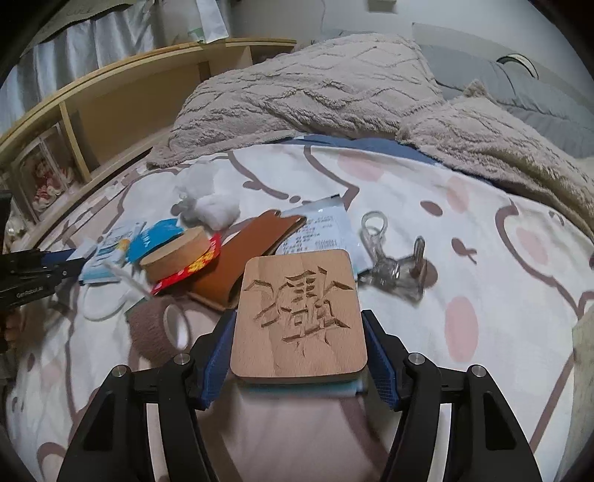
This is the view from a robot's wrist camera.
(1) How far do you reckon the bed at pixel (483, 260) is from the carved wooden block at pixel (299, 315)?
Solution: Roughly 16 centimeters
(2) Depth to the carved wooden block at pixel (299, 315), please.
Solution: Roughly 11 centimeters
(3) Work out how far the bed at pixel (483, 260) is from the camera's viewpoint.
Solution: Roughly 14 centimeters
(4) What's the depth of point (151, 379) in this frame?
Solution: Roughly 6 centimeters
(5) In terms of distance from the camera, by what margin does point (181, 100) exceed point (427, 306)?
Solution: Roughly 57 centimeters
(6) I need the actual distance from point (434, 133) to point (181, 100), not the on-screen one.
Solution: Roughly 93 centimeters
